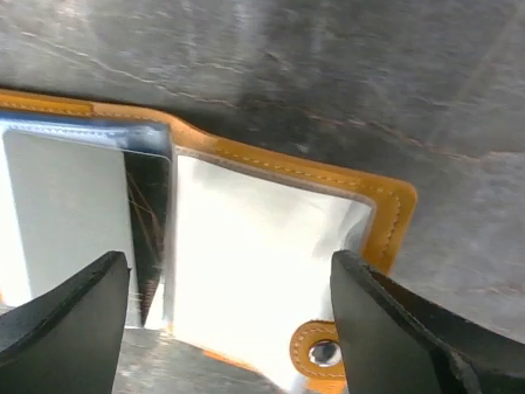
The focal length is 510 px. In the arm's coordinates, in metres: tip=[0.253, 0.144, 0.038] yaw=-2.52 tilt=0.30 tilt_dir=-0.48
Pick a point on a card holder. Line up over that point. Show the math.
Card holder: at (347, 188)
Going straight down, the gripper lands at: (237, 227)
Error right in the image ≈ 0.033 m
Error up in the image ≈ 0.018 m
Image right, in the arm's axes = (cos(yaw), sin(yaw)) = (cos(-2.52), sin(-2.52)) = (-0.813, -0.582)
Image up, in the arm's axes = (-sin(yaw), cos(yaw)) = (0.582, -0.813)
Move = error right × image right + error up × image up = 0.033 × (-0.813, -0.582) + 0.018 × (0.582, -0.813) = (-0.016, -0.034) m
New position = tip + move = (0.253, 0.144) + (-0.016, -0.034) = (0.237, 0.110) m
Length of the move = √((-0.016)² + (-0.034)²) = 0.038 m
Lined up to begin with (within 0.02 m)? 0.038 ≥ 0.02, so no
